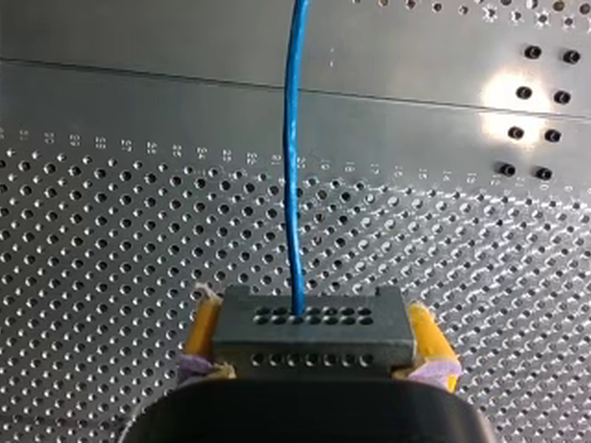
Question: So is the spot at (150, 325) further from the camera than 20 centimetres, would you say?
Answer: yes

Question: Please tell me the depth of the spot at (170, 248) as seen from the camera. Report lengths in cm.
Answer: 47.3 centimetres

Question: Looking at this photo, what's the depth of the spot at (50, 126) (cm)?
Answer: 44.5 centimetres

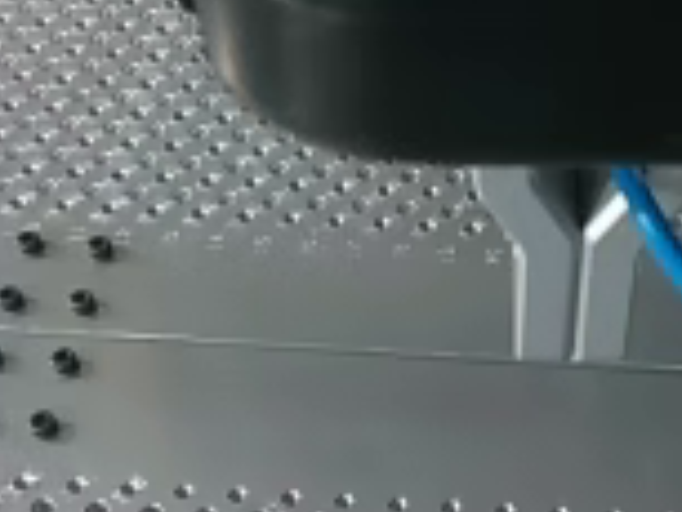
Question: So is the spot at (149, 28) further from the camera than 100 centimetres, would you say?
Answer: no

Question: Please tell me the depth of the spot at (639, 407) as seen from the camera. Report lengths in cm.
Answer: 52.1 centimetres

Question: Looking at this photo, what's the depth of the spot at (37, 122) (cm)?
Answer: 64.3 centimetres

